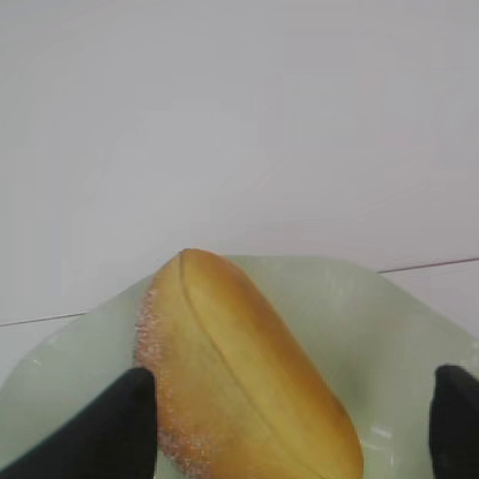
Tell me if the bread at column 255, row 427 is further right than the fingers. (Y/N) N.
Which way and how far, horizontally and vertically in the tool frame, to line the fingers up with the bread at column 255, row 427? Left 13 mm, then down 56 mm.
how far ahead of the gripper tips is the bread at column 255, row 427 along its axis 66 mm.
